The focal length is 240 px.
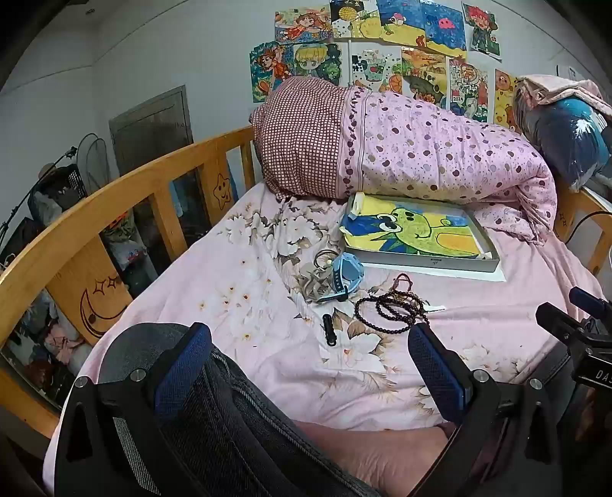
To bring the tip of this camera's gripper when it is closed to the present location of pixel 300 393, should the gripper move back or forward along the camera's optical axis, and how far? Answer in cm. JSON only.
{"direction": "forward", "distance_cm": 10.7}

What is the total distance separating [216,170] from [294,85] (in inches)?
15.56

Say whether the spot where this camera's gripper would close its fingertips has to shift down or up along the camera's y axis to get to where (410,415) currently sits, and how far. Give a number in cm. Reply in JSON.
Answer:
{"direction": "down", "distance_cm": 14.0}

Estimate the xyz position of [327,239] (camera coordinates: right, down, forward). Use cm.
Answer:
(4.3, -4.0, 49.7)

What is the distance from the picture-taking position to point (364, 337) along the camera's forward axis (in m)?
0.30

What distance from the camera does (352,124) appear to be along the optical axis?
0.54m

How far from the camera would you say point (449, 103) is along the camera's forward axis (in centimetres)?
87.6

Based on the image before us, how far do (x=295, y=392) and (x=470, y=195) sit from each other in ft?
1.97

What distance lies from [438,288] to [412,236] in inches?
6.56

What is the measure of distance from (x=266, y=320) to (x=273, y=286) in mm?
62

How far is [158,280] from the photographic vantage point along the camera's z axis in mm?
349

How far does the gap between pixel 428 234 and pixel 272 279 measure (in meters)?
0.38

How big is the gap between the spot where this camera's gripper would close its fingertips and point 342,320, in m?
0.21

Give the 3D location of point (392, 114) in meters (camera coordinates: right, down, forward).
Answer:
(0.235, -0.394, 0.529)

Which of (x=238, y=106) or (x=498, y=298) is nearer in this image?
(x=498, y=298)

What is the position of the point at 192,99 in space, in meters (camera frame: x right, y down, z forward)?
(-0.703, -0.971, 1.071)

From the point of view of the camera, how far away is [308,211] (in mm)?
610

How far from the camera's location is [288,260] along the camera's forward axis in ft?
1.38

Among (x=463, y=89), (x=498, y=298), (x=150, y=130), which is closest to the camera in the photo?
(x=498, y=298)

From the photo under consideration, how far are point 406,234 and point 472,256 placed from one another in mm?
167

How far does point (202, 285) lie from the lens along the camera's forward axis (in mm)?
380

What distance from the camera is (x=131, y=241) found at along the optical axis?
1.62m

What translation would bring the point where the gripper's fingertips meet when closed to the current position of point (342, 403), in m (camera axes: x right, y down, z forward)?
(0.039, 0.125, 0.090)

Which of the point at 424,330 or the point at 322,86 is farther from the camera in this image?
the point at 322,86

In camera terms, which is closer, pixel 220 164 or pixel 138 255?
pixel 220 164

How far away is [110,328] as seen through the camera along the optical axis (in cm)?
25.4

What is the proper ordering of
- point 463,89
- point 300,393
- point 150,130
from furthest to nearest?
point 150,130, point 463,89, point 300,393
